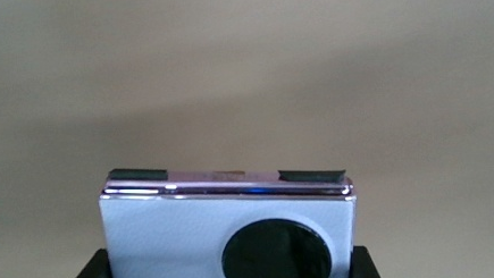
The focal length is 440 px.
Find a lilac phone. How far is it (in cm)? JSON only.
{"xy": [227, 267], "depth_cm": 13.1}
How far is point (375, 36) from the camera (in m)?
0.268
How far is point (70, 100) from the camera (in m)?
0.243
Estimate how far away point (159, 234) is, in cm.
13.0
